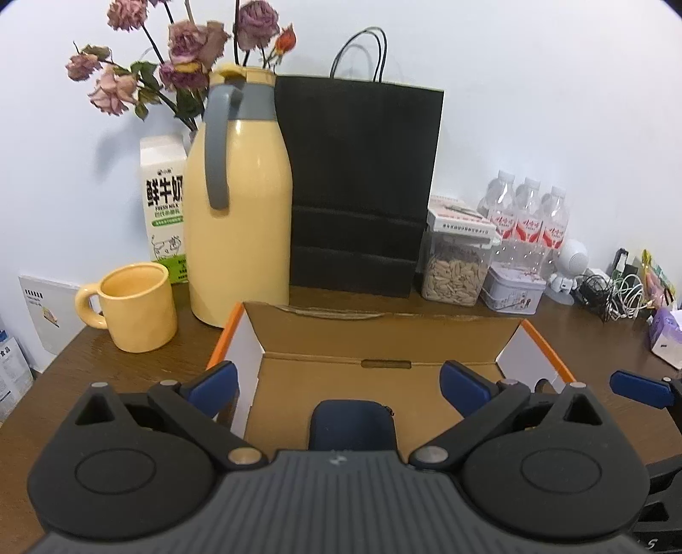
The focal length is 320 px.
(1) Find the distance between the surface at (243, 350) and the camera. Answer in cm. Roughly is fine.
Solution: Looks like 29 cm.
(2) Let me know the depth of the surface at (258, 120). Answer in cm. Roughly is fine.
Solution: Looks like 31 cm.
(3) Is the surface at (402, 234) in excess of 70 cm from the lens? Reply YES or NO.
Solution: NO
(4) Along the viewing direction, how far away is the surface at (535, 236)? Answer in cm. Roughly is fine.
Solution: Roughly 51 cm from the viewpoint.
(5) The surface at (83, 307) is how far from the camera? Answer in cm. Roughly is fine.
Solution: About 30 cm from the camera.
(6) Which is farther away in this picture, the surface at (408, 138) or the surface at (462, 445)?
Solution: Looks like the surface at (408, 138).
